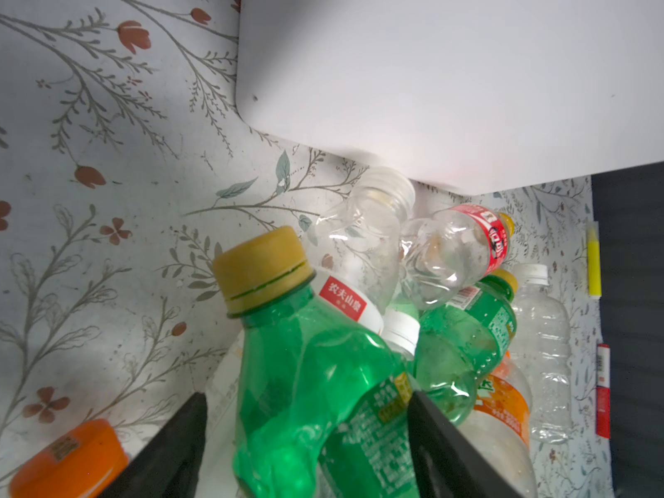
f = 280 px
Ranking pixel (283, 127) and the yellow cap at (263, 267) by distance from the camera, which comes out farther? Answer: pixel (283, 127)
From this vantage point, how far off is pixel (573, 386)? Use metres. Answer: approximately 0.483 m
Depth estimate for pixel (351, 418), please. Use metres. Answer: approximately 0.093 m
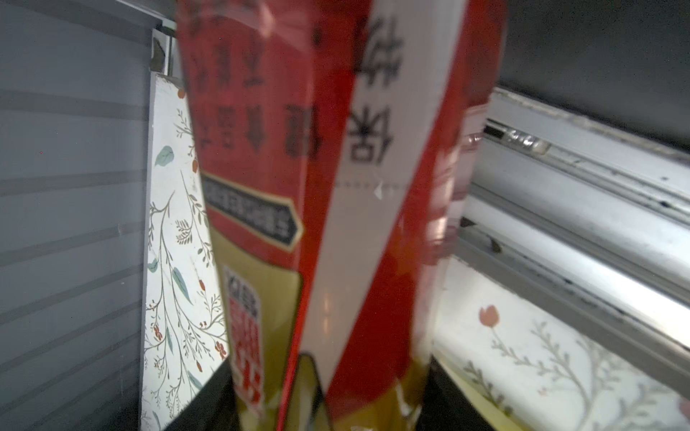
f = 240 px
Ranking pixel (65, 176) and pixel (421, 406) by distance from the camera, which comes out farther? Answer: pixel (65, 176)
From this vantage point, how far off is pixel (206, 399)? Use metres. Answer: approximately 0.058 m
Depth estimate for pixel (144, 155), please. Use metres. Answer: approximately 0.226 m
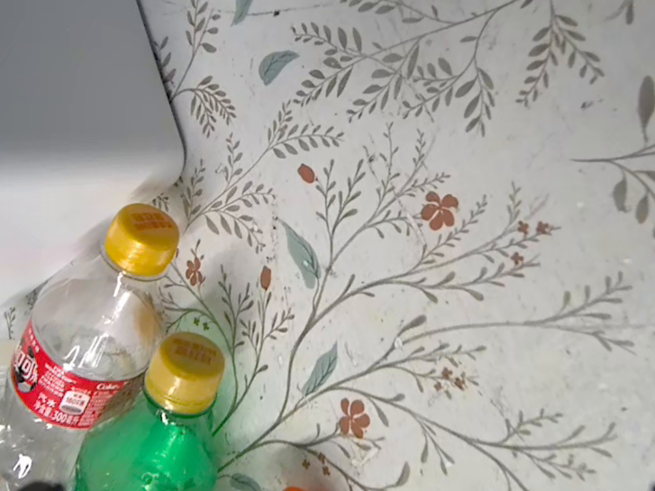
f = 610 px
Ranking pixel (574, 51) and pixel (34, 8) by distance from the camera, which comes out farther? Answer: pixel (34, 8)
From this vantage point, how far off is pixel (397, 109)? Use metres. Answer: approximately 0.230 m
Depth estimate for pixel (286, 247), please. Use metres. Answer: approximately 0.272 m
